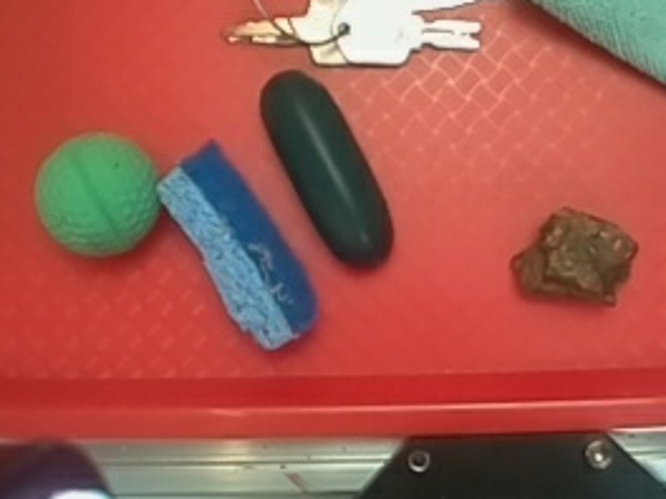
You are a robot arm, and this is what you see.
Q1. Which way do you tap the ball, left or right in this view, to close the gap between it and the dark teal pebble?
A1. right

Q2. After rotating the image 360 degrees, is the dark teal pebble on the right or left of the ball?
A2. right

